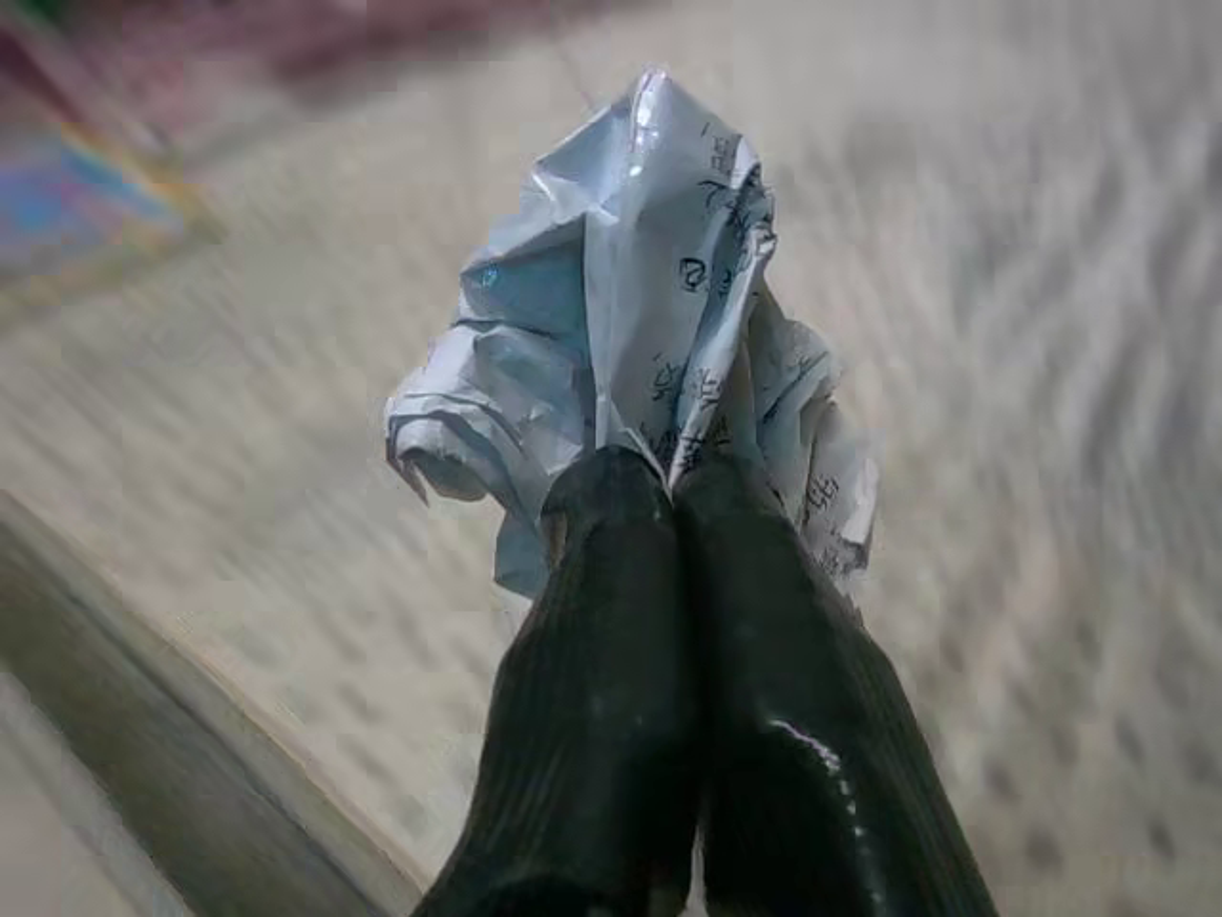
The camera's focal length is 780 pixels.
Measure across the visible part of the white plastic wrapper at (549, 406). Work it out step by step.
Actual span ≈ 6.2 cm
Opposite edges: (396, 465), (781, 317)
Span in the image = √((781 - 396)² + (465 - 317)²) = 412 px
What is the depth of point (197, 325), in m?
0.313
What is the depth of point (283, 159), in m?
0.434
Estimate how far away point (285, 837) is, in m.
0.166
